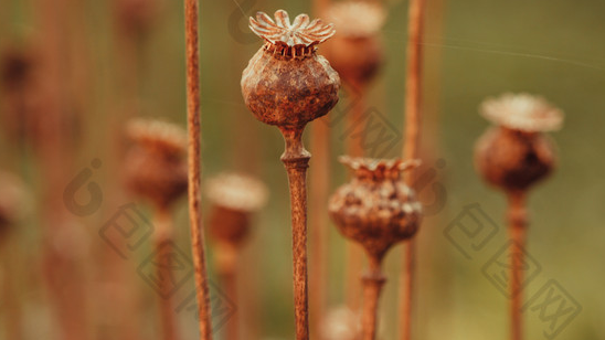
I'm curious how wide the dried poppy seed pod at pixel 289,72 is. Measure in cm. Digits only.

2.7

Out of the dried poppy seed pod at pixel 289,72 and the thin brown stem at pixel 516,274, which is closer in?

dried poppy seed pod

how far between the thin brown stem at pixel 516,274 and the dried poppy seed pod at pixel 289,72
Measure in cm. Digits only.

16.8

